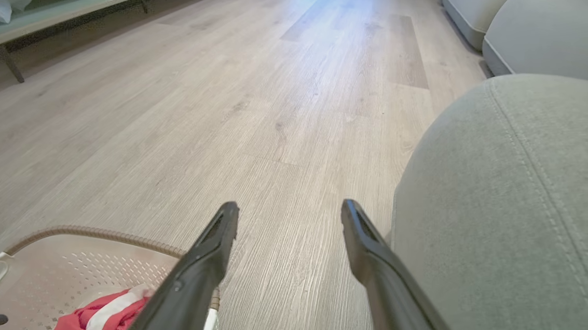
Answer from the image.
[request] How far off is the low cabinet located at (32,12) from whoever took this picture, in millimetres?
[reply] I'd say 987 mm.
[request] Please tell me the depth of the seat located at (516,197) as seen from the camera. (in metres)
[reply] Looks like 0.179 m.
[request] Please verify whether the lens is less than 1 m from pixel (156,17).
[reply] no
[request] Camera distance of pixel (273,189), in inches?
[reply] Somewhere near 23.9 in.
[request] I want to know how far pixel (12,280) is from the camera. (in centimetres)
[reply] Looks like 30.8 cm.
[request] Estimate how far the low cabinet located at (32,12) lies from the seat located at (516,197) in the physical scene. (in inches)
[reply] 63.2 in
